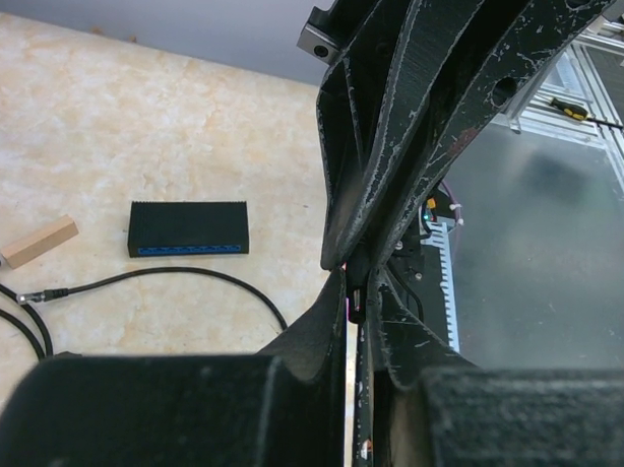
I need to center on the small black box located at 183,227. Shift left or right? Left.
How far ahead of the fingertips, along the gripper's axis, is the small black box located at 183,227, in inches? 10.3 inches.
